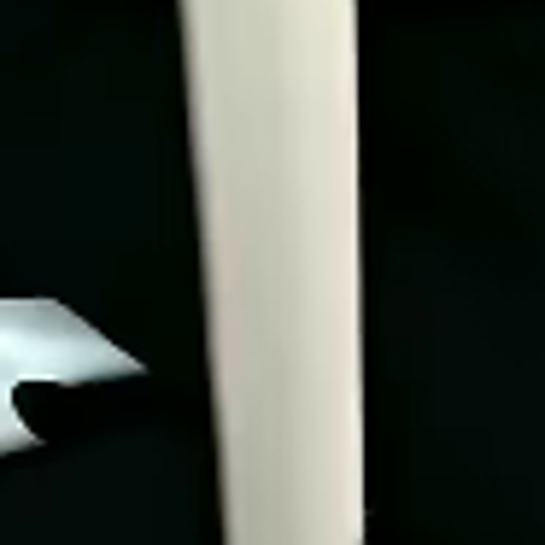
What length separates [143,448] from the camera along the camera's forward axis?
0.23 m

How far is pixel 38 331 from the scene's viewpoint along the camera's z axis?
0.722ft

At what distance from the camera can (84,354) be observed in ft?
0.73

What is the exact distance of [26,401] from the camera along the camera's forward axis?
0.22 m

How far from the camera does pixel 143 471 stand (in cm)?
22.6

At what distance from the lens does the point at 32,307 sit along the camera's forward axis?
0.22 meters

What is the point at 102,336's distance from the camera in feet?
0.73

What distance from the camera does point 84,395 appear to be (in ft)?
0.74

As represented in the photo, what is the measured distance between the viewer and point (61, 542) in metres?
0.22
